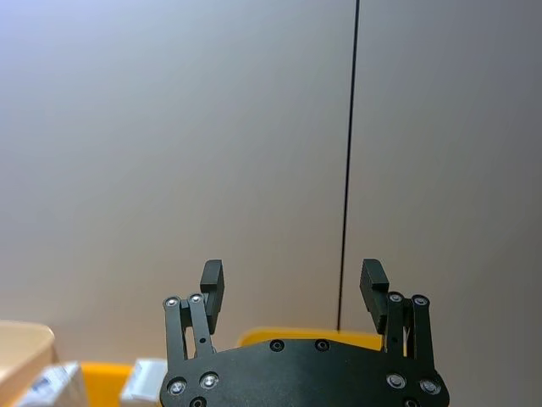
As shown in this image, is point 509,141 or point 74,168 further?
point 74,168

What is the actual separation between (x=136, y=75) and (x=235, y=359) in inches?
16.17

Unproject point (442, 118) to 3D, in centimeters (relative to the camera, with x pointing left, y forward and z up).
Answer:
(-20.7, 40.2, 10.4)

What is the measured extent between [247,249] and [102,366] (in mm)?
229

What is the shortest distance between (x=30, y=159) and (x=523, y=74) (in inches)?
24.92

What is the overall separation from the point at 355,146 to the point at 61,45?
39.9cm

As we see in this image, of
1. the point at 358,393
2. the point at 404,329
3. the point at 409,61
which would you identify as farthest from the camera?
the point at 409,61

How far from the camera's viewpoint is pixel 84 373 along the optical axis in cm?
39.9

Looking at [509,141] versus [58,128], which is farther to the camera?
[58,128]

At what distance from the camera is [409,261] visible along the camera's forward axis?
1.406ft

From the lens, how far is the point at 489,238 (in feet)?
1.365

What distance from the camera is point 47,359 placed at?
17.15 inches

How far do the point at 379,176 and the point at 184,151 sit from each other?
0.252m

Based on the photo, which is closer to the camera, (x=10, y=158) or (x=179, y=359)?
(x=179, y=359)

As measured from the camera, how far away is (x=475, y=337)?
43.5 centimetres

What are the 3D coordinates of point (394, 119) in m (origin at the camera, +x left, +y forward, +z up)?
(-0.149, 0.407, 0.104)

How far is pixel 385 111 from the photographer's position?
1.335ft

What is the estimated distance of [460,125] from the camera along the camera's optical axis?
401mm

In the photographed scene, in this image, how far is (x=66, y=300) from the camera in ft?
1.552

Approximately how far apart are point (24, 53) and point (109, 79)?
0.118 m

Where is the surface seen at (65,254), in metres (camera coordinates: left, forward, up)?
(0.290, 0.463, -0.072)

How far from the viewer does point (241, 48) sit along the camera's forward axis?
0.410 m

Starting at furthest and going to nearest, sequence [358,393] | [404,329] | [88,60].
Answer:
[88,60] > [404,329] > [358,393]
